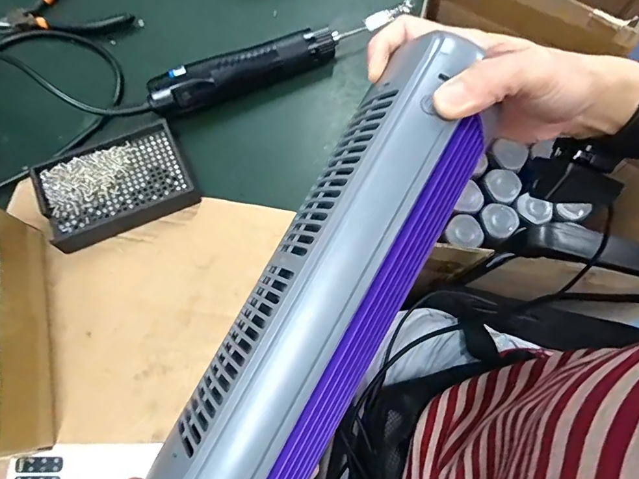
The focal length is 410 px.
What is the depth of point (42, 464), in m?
0.340
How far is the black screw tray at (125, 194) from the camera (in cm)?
39.6
